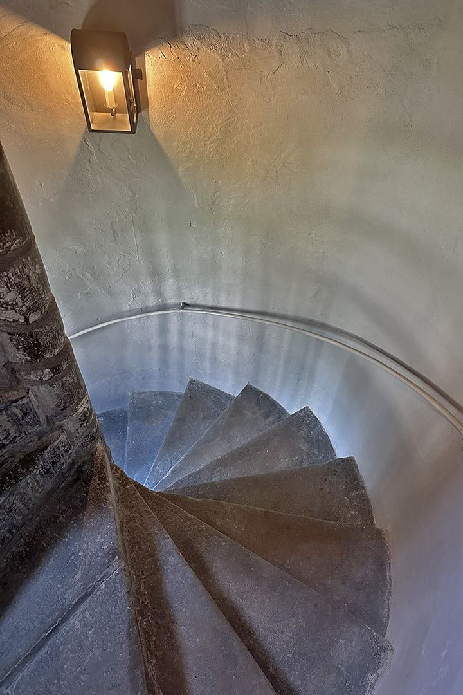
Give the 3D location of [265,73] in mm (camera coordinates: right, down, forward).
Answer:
(169, -1341, 1969)

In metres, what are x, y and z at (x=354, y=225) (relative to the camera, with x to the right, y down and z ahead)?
(0.71, -0.71, 2.33)

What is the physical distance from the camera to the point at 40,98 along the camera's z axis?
6.70 feet

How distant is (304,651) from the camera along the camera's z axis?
1.75m

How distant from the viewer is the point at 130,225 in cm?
275

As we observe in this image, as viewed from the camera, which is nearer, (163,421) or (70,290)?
(70,290)

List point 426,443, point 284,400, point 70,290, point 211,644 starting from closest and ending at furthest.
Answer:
point 211,644 → point 426,443 → point 70,290 → point 284,400

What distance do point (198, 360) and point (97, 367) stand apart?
0.93 metres

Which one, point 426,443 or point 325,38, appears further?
point 426,443

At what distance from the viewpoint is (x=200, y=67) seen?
1979mm

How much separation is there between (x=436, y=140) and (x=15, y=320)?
1.85 meters

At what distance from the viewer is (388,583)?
7.11 feet

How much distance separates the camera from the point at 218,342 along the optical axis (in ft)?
12.0

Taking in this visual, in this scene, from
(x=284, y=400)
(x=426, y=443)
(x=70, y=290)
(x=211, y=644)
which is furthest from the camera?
(x=284, y=400)

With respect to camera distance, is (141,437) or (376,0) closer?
(376,0)

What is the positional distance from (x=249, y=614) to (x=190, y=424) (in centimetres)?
211

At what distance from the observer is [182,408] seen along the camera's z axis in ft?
12.5

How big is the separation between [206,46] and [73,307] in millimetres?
2019

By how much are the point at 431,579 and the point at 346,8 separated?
2485mm

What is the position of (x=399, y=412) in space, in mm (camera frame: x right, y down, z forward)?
(1023, 397, 2443)

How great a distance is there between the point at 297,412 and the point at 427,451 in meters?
1.31

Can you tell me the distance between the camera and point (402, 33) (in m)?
1.63

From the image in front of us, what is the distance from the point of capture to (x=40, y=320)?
1.42 metres
